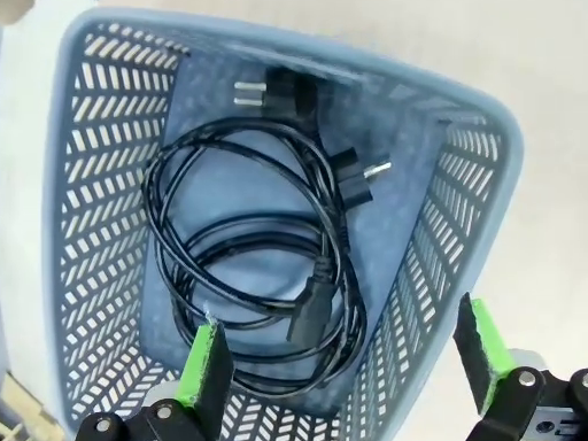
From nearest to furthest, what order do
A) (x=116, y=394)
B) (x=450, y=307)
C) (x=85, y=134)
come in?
(x=450, y=307) → (x=85, y=134) → (x=116, y=394)

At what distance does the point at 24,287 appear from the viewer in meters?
1.592

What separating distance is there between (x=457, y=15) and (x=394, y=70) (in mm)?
144

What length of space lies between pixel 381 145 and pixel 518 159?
0.136m

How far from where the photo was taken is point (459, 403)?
13.20 inches

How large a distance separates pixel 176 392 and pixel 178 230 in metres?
0.240

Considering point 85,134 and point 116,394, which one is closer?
point 85,134

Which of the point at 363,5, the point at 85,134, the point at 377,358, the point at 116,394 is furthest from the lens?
the point at 116,394

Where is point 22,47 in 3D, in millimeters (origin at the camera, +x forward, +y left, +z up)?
(1262, 1033, 671)

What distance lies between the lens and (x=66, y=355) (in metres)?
0.254

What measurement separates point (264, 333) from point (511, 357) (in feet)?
0.873

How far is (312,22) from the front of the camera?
0.269m

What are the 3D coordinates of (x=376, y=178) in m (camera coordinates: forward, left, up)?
(0.290, -0.058, 0.030)

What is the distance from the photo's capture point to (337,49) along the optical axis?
0.157 m

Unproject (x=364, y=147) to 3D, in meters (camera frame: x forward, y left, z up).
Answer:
(0.286, -0.050, 0.051)

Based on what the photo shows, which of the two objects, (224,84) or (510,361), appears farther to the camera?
(224,84)

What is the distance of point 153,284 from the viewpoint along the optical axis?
0.351 meters

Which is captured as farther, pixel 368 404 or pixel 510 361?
pixel 368 404

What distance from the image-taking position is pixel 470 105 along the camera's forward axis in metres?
0.156

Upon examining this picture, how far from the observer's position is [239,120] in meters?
0.268

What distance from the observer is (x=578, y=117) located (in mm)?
251

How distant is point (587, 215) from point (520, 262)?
6.8 cm

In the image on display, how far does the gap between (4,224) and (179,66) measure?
1.707 m
